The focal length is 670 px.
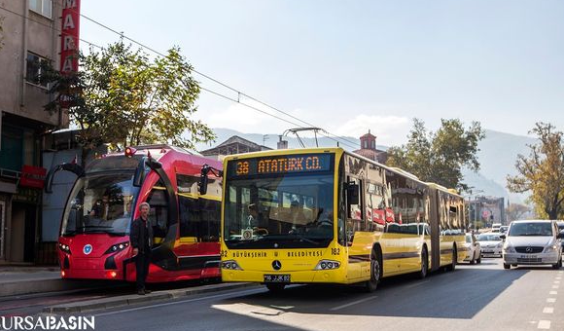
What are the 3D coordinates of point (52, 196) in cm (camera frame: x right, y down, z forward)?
(-1015, 136, 2969)

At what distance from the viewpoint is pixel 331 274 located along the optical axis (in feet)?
40.8

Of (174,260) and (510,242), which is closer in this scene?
(174,260)

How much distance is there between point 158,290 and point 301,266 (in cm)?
449

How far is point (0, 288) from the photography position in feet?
49.3

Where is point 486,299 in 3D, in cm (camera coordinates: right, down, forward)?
(403, 263, 1326)

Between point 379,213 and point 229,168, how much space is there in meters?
3.75

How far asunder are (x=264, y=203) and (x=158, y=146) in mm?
4505

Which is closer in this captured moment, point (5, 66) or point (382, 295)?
point (382, 295)

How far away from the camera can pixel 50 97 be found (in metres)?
29.7

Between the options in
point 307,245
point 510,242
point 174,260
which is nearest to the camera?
point 307,245

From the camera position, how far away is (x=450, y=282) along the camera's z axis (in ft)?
58.2

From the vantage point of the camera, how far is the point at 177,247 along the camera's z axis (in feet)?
52.5

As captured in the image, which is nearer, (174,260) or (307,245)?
(307,245)

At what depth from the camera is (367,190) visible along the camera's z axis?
14.5 metres

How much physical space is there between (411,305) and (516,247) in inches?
546

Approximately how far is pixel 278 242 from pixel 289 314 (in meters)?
2.21

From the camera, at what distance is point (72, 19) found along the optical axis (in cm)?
2987

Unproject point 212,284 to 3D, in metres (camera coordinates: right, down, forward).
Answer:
(-1.83, 3.14, 17.68)

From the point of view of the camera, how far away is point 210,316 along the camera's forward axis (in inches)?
414

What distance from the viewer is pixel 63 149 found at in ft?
102

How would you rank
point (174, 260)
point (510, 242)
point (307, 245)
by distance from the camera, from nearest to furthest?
point (307, 245)
point (174, 260)
point (510, 242)

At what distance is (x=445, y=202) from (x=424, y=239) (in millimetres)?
4525
